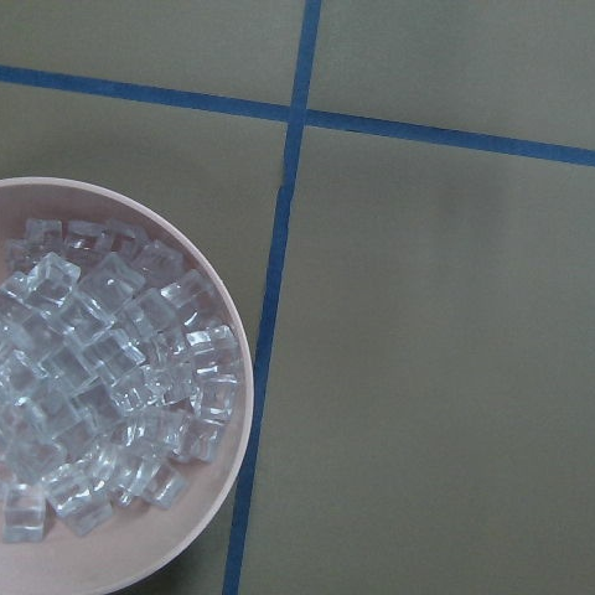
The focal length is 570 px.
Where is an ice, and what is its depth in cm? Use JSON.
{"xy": [25, 502], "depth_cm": 31.2}
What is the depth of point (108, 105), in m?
0.360
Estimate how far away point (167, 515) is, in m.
0.312
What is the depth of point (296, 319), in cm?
36.5
